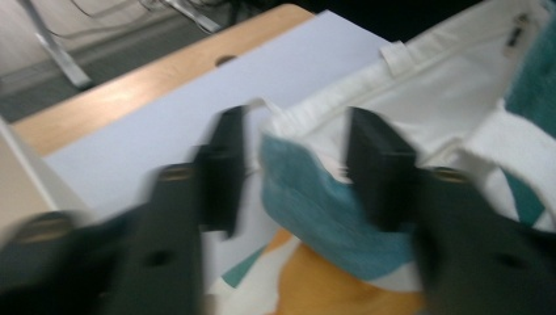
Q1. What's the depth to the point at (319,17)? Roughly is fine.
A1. ~22 in

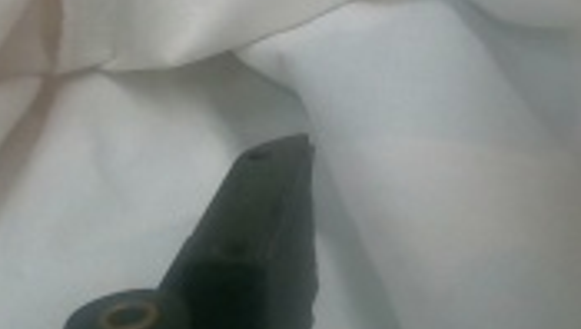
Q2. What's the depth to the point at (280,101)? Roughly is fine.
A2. ~10 in

